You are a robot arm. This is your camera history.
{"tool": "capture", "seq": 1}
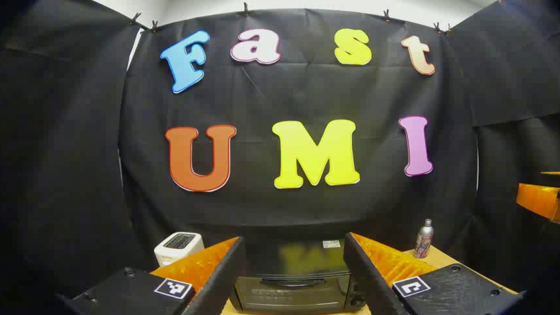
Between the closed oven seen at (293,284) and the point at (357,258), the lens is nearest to the point at (357,258).
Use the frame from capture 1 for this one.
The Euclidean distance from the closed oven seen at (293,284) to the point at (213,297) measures 34.4 cm.
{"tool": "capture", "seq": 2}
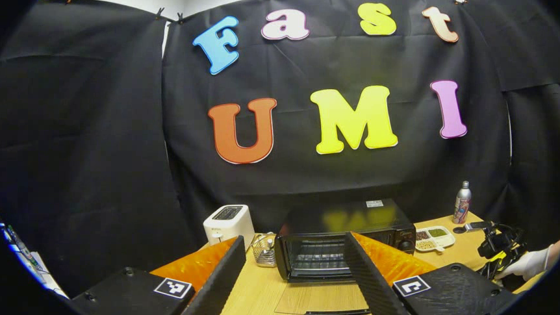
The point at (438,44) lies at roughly 61.7 cm from the camera.
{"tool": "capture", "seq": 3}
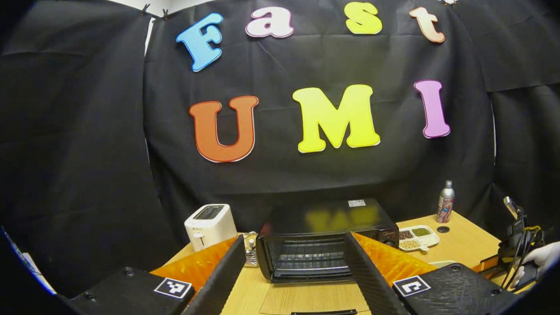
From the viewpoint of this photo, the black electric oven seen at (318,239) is 39.8 cm away.
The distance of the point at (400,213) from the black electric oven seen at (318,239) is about 55.4 cm.
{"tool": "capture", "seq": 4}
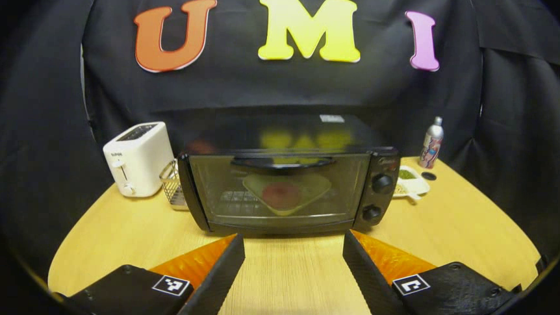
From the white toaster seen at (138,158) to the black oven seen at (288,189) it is 33.8 cm.
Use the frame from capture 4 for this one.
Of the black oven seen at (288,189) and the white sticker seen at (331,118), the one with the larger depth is the white sticker.
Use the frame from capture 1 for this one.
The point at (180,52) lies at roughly 79.6 cm from the camera.
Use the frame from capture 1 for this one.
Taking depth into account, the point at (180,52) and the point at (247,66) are 36.2 cm apart.
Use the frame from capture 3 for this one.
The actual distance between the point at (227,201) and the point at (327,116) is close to 55.3 cm.
